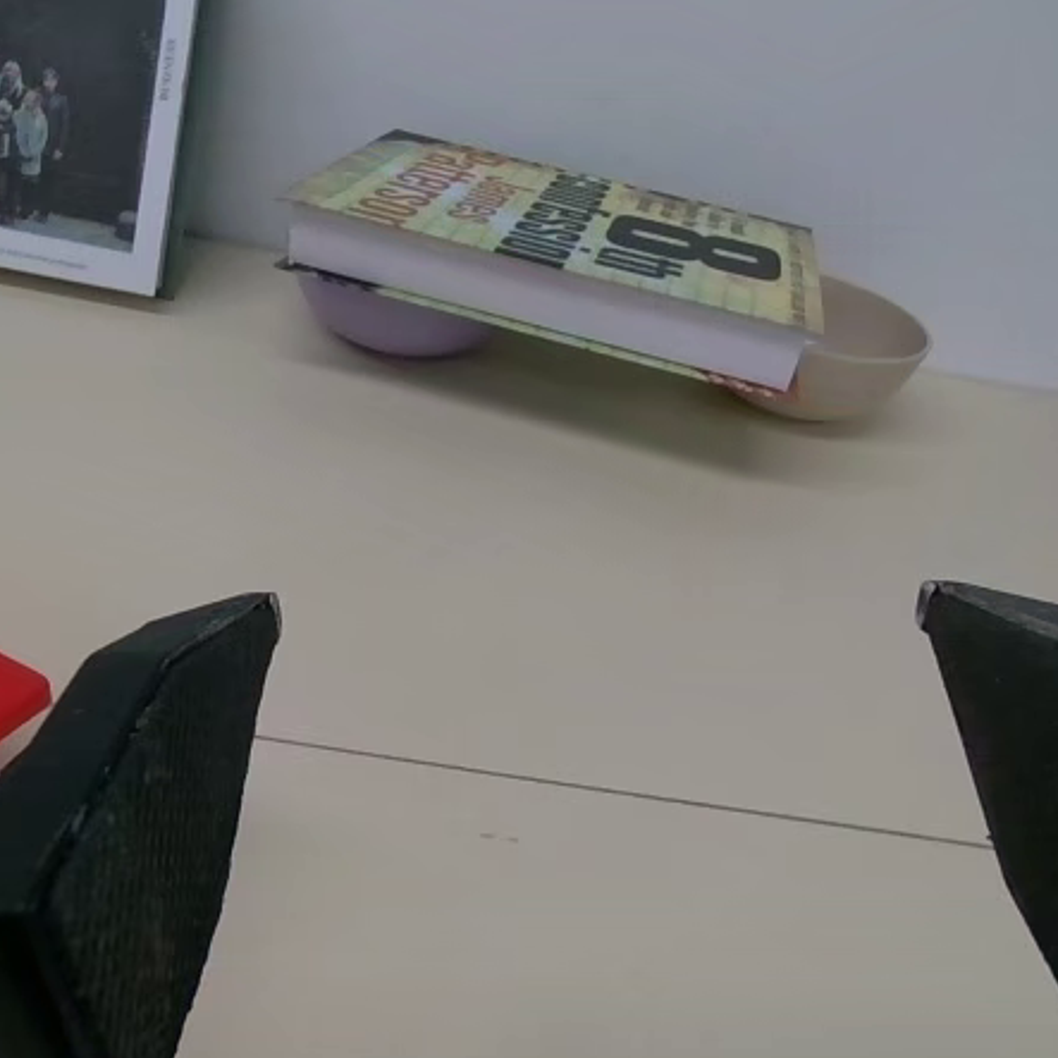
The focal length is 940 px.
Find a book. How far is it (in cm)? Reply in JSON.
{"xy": [696, 285], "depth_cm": 45.0}
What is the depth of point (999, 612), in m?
0.089
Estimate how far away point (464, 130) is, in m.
0.586
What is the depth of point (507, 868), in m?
0.263
